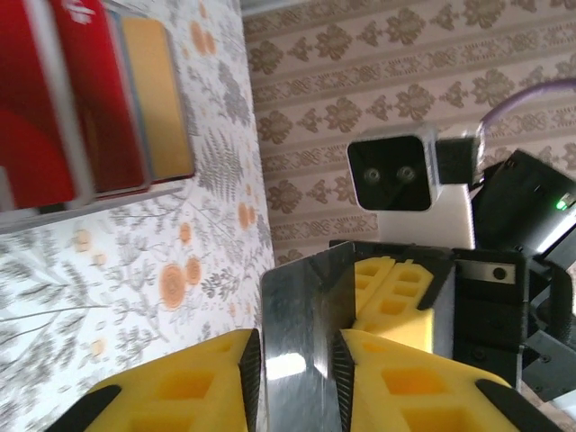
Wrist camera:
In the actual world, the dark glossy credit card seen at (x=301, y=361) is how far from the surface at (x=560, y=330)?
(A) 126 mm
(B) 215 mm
(B) 215 mm
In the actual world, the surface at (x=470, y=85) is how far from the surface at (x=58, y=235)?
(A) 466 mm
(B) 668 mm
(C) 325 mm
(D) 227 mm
(B) 668 mm
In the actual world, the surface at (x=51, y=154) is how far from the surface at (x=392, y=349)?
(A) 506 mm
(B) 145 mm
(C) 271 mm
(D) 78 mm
(B) 145 mm
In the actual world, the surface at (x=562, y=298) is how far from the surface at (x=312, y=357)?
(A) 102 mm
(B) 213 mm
(B) 213 mm
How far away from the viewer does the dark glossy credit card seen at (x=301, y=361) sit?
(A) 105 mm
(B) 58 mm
(A) 105 mm
